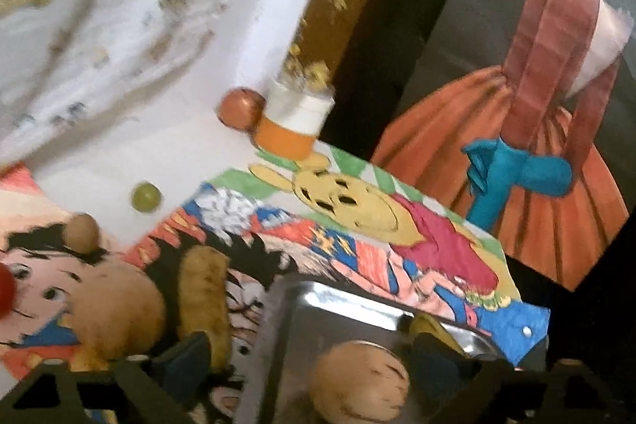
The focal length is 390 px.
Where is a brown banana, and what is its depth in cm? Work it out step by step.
Position in the image: (203, 294)
Endpoints: (177, 308), (228, 308)
Span in pixels = 228 - 177 = 51 px
Actual span ≈ 2.9 cm
Distance = focal length * actual span / span in pixels = 390 * 2.9 / 51 = 22.2 cm
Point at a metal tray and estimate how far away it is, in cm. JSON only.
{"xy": [338, 306], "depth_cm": 29.4}
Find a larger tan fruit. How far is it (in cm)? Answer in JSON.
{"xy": [118, 308], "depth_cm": 16.9}
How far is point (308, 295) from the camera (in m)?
0.288
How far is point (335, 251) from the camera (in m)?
0.347
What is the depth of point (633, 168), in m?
0.628
